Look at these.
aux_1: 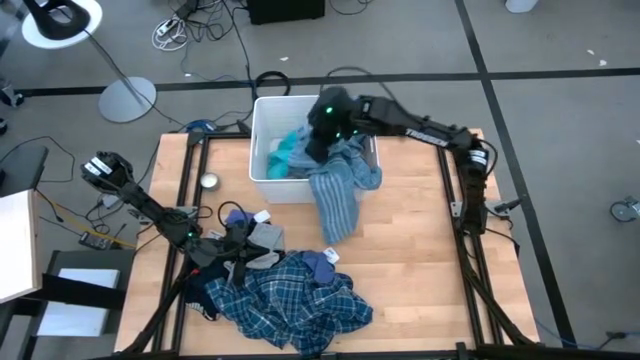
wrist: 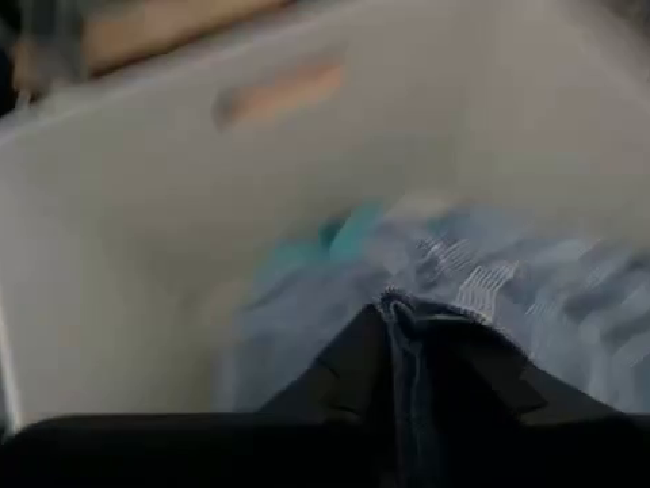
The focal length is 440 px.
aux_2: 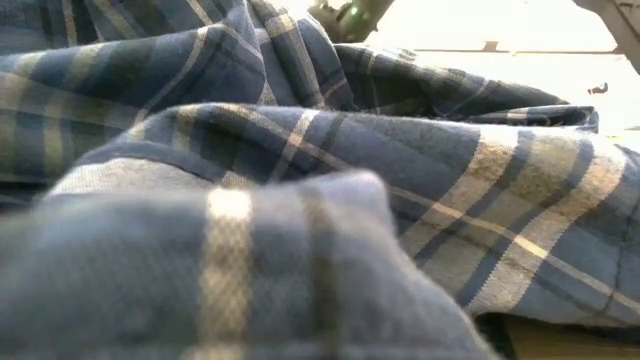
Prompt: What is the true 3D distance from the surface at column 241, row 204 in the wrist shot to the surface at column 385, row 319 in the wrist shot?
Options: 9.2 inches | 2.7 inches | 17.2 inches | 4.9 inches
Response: 9.2 inches

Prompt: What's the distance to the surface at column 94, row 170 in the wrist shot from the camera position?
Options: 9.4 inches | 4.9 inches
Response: 9.4 inches

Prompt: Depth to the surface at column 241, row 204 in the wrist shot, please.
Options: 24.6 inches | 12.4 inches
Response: 12.4 inches

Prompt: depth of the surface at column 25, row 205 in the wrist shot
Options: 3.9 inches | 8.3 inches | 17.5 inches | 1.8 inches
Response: 8.3 inches

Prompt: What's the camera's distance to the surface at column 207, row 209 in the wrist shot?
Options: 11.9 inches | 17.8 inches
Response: 11.9 inches

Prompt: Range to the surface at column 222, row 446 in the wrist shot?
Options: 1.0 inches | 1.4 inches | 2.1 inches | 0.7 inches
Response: 1.4 inches

